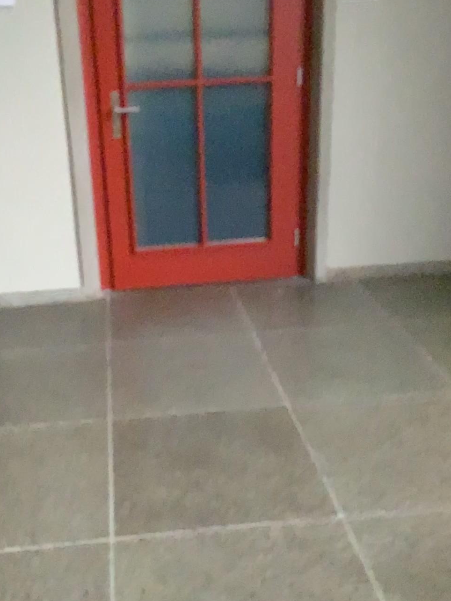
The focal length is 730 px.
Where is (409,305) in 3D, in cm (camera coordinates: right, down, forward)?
(95, 2, 384)

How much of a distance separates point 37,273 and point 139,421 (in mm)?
1423

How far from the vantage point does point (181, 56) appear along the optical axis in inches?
145

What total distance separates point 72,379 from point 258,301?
1.19 meters

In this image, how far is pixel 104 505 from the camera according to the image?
7.57 feet

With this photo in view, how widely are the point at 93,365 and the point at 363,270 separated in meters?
1.73

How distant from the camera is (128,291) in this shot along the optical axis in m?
4.06

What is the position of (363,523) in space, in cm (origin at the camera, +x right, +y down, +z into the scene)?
(41, 66, 222)

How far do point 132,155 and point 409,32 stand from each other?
5.12ft

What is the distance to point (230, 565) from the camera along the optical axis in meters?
2.05

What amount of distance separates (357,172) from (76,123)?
59.9 inches

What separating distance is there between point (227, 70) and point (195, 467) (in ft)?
7.06

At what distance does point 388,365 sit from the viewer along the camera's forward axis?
10.4 feet

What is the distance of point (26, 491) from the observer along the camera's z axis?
2372mm

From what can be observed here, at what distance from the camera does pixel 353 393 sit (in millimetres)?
2955

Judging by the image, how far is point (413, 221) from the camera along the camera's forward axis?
4.14 m

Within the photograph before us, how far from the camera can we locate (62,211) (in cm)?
378

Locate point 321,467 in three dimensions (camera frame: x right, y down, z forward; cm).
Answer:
(32, 55, 249)
